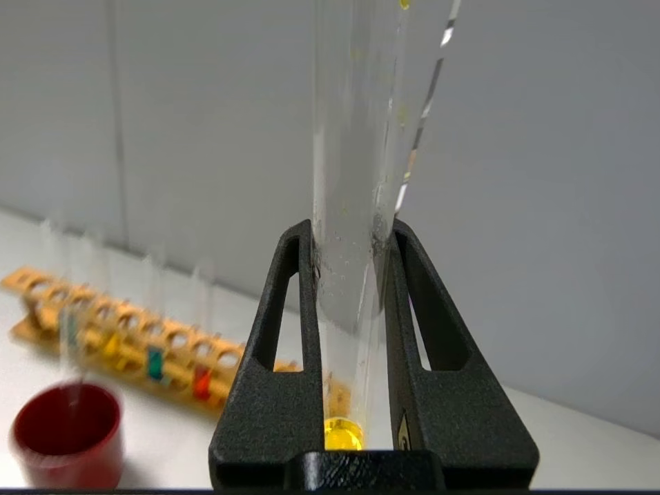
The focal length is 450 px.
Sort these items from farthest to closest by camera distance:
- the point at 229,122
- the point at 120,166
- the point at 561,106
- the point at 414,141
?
the point at 120,166, the point at 229,122, the point at 414,141, the point at 561,106

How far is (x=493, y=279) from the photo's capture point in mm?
550

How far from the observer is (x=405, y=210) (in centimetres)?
54.0

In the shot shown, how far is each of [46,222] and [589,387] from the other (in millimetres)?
839

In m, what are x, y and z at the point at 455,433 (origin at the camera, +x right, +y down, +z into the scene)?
(0.021, 0.032, 0.077)

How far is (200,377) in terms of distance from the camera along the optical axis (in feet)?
1.556

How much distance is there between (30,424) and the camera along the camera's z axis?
0.361 m

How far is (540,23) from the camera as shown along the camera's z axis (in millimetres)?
418

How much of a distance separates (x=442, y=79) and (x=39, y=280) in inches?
19.36

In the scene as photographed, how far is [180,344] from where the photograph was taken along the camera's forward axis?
45.2 cm

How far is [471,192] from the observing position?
508 millimetres

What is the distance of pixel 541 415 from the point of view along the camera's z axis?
1.918 ft

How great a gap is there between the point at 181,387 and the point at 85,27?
1.530ft

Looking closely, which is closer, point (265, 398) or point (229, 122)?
point (265, 398)

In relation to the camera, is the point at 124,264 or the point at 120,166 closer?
the point at 120,166

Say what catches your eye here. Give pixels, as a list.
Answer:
- tube (350, 137)

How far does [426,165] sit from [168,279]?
0.419 metres

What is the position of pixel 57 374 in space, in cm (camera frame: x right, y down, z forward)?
(-31.0, 14.5, 49.3)
